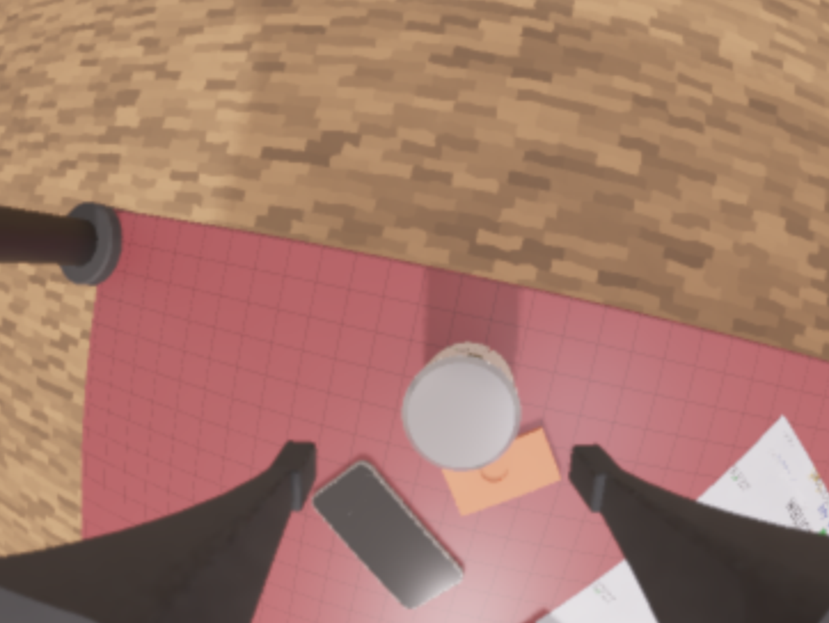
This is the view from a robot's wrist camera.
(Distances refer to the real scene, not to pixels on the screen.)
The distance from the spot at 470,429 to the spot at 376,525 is 17.6 centimeters.
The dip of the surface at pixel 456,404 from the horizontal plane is 0°.
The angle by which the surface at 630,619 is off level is 0°.
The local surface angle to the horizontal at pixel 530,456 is 0°.
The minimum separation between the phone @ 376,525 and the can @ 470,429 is 7.0 centimeters.
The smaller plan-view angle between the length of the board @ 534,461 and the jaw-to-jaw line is 24°.
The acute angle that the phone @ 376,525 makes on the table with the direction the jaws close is 49°.
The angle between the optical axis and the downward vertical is 8°.
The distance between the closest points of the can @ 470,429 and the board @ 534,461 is 1.6 centimeters.
